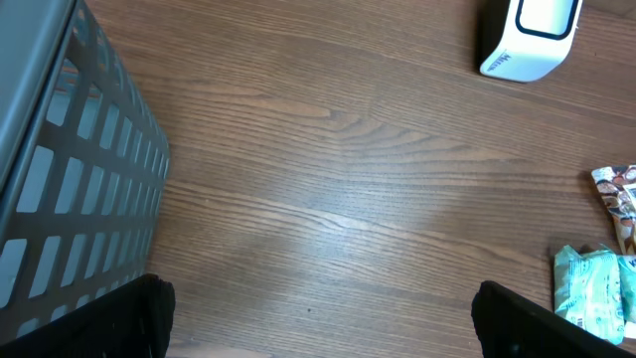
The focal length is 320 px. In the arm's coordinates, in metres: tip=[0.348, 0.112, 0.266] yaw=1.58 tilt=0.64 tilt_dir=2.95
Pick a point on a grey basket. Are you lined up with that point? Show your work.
Grey basket: at (84, 155)
Spot straight below the gripper: (281, 249)
Gap right in the image ≈ -0.104 m
Gap up in the image ≈ 0.053 m
Image right, in the arm's axes = (cos(yaw), sin(yaw)) = (cos(1.58), sin(1.58)) = (-0.009, 1.000)
Image up, in the arm's axes = (-sin(yaw), cos(yaw)) = (-1.000, -0.009)
Move = gap right × image right + gap up × image up = -0.104 × (-0.009, 1.000) + 0.053 × (-1.000, -0.009) = (-0.052, -0.104) m
Goal = tip + move = (0.348, 0.112) + (-0.052, -0.104) = (0.296, 0.008) m
Distance to move = √((-0.052)² + (-0.104)²) = 0.116 m
Lined up (within 0.02 m)? 0.116 ≥ 0.02, so no
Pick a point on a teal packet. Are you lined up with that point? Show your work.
Teal packet: at (588, 302)
Spot straight below the gripper: (281, 249)
Gap right in the image ≈ 0.362 m
Gap up in the image ≈ -0.061 m
Image right, in the arm's axes = (cos(yaw), sin(yaw)) = (cos(1.58), sin(1.58)) = (-0.009, 1.000)
Image up, in the arm's axes = (-sin(yaw), cos(yaw)) = (-1.000, -0.009)
Move = gap right × image right + gap up × image up = 0.362 × (-0.009, 1.000) + (-0.061) × (-1.000, -0.009) = (0.058, 0.363) m
Goal = tip + move = (0.348, 0.112) + (0.058, 0.363) = (0.406, 0.475) m
Distance to move = √(0.058² + 0.363²) = 0.368 m
Lined up (within 0.02 m)? 0.368 ≥ 0.02, so no
